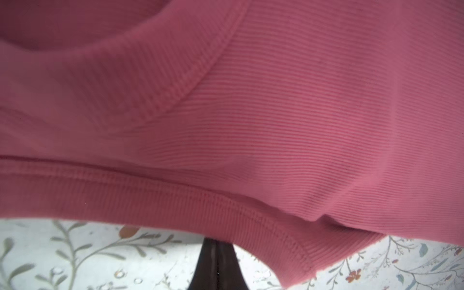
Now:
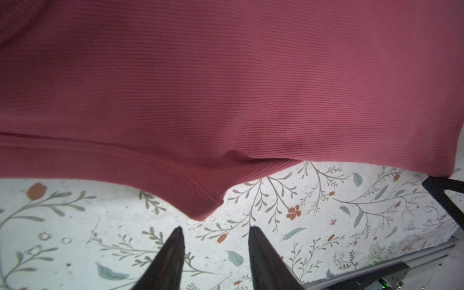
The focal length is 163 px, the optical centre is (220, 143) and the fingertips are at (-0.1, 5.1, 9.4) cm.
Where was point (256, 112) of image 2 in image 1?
[366, 180]
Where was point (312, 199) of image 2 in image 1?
[375, 265]
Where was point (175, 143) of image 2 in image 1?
[279, 202]
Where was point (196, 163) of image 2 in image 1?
[289, 222]
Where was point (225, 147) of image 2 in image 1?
[322, 210]
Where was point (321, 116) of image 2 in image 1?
[422, 189]
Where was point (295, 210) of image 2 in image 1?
[356, 273]
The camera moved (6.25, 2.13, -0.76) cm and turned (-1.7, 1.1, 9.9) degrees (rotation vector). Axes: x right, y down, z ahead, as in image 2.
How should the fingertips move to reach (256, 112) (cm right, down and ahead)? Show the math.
In image 1: (366, 180)
Lens distortion: small
Without the rotation = (366, 180) rotated by (1.7, -1.1, -9.9) degrees = (364, 150)
Parallax in x = 364 − 256 = 108 px
Pixels from centre = 364 − 220 = 144 px
Depth = (focal length × move right − pixels from centre × move ahead) ÷ parallax = (163 × 6.25 − 144 × (-0.76)) ÷ 108 = (1018.75 − (-109.44)) ÷ 108 = 1128.19 ÷ 108 = 10.4 cm
Right of the camera = (x − centre x) × depth ÷ focal length = (256 − 220) × 10.4 ÷ 163 = 2.3 cm
Down from the camera = (y − centre y) × depth ÷ focal length = (112 − 143) × 10.4 ÷ 163 = -2.0 cm
From the fingertips = (right, down, depth) − fingertips = (2.3, -2.0, 10.4) − (-0.1, 5.1, 9.4) = (2.4, -7.1, 1.0) cm
Would closing now pinch that exact spot? no
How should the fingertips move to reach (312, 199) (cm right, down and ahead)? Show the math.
In image 1: (375, 265)
Lens distortion: small
Without the rotation = (375, 265) rotated by (1.7, -1.1, -9.9) degrees = (384, 229)
Parallax in x = 384 − 312 = 72 px
Pixels from centre = 384 − 220 = 164 px
Depth = (focal length × move right − pixels from centre × move ahead) ÷ parallax = (163 × 6.25 − 164 × (-0.76)) ÷ 72 = (1018.75 − (-124.64)) ÷ 72 = 1143.39 ÷ 72 = 15.9 cm
Right of the camera ≈ 9.1 cm
Down from the camera ≈ 5.1 cm
From the fingertips = (right, down, depth) − fingertips = (9.1, 5.1, 15.9) − (-0.1, 5.1, 9.4) = (9.2, 0.0, 6.5) cm
Would closing now pinch that exact spot? no
